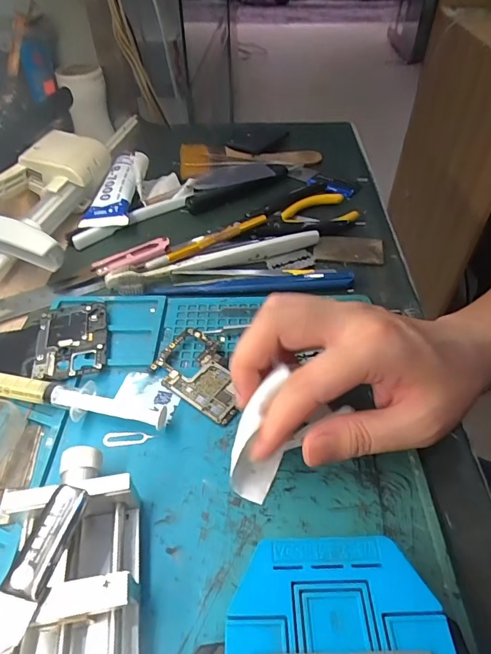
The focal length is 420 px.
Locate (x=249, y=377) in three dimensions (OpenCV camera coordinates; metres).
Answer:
(0.002, 0.026, 0.215)

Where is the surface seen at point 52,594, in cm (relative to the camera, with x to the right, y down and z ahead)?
(-7.7, 10.7, 16.7)

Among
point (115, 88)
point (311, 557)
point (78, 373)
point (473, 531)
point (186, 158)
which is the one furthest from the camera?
point (115, 88)

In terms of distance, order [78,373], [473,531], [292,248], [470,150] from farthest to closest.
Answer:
[470,150] > [292,248] > [78,373] > [473,531]

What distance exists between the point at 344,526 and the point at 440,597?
0.161 feet

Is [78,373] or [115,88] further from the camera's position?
[115,88]

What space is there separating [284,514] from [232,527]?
2.8 cm

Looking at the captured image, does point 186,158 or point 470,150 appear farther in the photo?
point 470,150

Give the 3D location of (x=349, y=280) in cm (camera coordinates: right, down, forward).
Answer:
(8.2, -3.7, 33.0)

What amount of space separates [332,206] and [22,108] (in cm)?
36.8

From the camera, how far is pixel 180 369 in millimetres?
281

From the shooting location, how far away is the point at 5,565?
0.650 ft

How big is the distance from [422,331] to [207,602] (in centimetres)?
16.4

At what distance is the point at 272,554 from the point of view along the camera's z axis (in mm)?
183

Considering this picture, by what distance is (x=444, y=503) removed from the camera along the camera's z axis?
0.717ft

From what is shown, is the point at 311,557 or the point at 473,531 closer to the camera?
the point at 311,557

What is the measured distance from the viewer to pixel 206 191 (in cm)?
41.5

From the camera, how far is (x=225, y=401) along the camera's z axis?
0.26 metres

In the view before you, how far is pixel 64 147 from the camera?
1.339 feet

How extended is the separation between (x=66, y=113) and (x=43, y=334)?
0.34m

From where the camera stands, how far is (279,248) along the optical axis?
0.36m

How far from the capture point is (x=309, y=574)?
0.18 m

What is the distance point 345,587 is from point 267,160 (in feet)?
1.37
